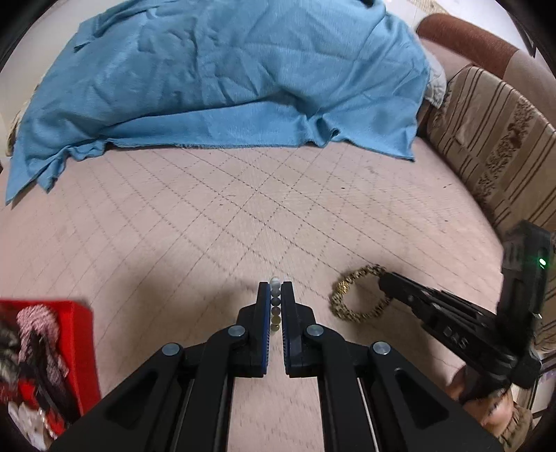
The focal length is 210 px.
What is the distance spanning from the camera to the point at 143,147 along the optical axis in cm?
29.1

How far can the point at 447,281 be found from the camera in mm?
224

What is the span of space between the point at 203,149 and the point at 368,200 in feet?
0.85

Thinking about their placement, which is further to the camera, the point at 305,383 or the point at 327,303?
the point at 327,303

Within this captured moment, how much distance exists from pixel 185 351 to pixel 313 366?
49 millimetres

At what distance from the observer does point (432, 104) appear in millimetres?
399

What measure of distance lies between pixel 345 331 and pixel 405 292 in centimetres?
6.7

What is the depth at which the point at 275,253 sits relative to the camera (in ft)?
0.71

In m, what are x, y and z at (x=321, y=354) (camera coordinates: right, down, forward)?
(0.017, 0.045, 0.069)

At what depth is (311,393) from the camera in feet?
0.47

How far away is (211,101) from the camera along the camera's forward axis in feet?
0.97

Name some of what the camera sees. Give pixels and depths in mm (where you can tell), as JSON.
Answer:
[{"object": "gold bead", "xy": [343, 287], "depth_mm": 206}, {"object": "pink quilted bedspread", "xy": [243, 208], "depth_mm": 242}, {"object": "pale green beaded bracelet", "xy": [275, 298]}]

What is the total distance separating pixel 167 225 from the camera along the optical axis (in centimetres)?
21.5

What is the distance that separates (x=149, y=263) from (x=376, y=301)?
0.24 metres

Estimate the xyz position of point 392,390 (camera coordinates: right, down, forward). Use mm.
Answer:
(35, 47, 44)

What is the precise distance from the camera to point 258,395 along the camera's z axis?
0.14 m

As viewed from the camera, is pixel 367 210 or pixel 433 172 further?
pixel 433 172

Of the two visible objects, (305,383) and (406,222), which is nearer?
(305,383)
